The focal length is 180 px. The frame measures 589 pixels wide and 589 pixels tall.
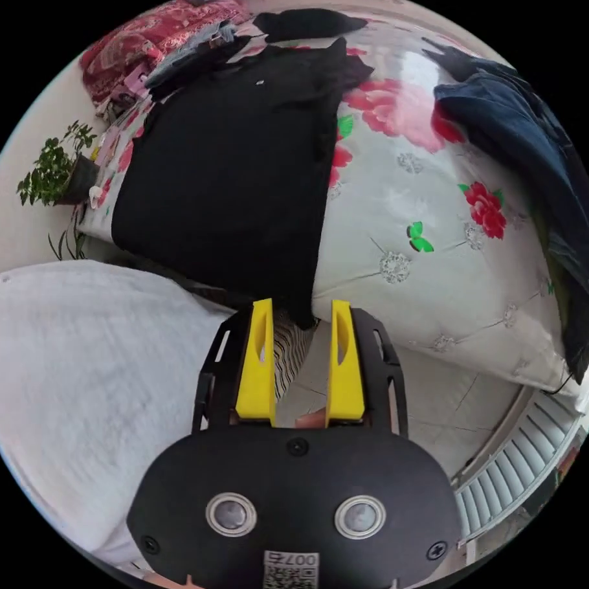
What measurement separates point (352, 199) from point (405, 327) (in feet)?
0.656

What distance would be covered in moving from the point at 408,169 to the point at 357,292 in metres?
0.211

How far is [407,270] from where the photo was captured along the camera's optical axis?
0.220 m

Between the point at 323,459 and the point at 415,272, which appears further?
the point at 415,272

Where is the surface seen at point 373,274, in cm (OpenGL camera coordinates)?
(10.7, 2.7, -23.3)

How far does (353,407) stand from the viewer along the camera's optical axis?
5.8 centimetres

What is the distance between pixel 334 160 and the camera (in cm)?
24.2

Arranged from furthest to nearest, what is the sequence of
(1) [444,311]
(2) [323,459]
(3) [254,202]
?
1. (3) [254,202]
2. (1) [444,311]
3. (2) [323,459]

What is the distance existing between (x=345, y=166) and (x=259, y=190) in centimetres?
14.1

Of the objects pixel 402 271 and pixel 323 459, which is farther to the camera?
pixel 402 271

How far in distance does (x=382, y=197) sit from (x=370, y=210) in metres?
0.029

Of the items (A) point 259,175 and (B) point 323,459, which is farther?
(A) point 259,175

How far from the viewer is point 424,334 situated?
0.753ft

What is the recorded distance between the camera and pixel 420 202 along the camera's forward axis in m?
0.212

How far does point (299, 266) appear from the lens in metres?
0.268

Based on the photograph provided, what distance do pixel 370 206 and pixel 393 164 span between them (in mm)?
90

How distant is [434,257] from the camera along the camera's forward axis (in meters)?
0.209

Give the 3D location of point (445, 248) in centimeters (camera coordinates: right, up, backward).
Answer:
(21.4, 6.9, -20.4)

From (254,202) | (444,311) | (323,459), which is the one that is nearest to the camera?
(323,459)

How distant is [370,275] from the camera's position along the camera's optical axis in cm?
23.4

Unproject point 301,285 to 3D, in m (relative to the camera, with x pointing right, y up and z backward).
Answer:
(0.011, 0.013, -0.272)

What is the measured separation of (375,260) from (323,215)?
0.096m

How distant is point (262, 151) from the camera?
26.2 cm
